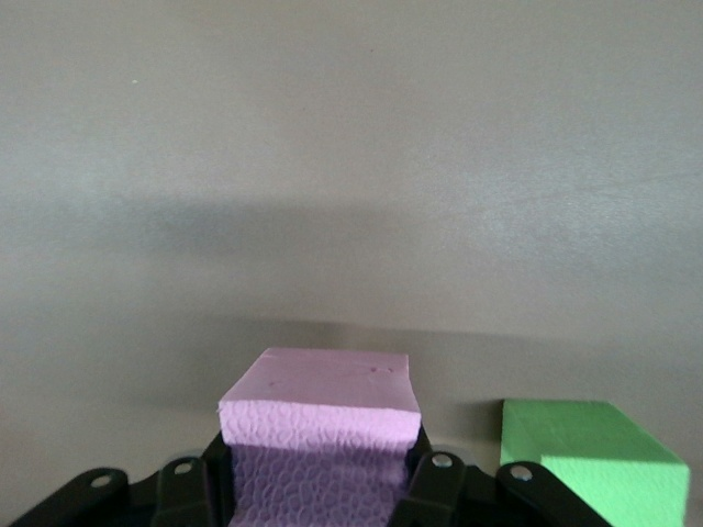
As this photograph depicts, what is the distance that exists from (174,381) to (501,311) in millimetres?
200

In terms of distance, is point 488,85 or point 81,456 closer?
point 488,85

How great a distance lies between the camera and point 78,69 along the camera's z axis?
24.5cm

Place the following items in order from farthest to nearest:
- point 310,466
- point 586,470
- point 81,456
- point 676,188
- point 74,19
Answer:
point 81,456 → point 74,19 → point 676,188 → point 586,470 → point 310,466

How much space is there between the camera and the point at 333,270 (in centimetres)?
24.3

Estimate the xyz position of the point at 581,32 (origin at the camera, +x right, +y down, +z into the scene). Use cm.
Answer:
(11.7, -12.0, 21.6)

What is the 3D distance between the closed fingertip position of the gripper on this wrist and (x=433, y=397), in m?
0.101

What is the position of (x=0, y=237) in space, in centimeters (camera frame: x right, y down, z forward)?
(-22.0, -1.7, 26.2)

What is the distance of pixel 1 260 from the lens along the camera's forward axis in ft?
0.863

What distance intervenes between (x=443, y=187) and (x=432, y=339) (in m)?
0.086

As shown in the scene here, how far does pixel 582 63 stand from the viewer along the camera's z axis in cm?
21.8

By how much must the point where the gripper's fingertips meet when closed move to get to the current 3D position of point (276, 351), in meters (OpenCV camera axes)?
(-0.022, -0.023, 0.015)

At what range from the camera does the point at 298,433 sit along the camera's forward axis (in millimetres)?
123

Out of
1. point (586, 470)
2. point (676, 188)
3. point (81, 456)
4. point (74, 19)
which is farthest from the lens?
point (81, 456)

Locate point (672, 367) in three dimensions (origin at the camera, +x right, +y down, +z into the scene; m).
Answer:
(0.175, 0.056, 0.230)

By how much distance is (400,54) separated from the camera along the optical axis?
0.742 feet

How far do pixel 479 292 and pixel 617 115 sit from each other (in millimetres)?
116

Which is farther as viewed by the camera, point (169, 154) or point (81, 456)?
point (81, 456)

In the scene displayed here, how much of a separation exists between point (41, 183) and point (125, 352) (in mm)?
115

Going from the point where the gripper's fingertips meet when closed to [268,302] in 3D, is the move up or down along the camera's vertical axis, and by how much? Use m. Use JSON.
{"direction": "up", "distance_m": 0.038}

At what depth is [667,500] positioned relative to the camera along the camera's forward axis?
181 millimetres

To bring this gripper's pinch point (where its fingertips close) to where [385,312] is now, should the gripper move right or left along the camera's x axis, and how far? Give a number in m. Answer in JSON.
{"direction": "right", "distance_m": 0.028}

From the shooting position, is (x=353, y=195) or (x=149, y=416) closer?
(x=353, y=195)

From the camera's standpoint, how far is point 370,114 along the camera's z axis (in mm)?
231

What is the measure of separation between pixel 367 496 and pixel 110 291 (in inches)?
8.30

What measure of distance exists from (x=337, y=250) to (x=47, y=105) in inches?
7.58

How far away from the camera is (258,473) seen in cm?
12.4
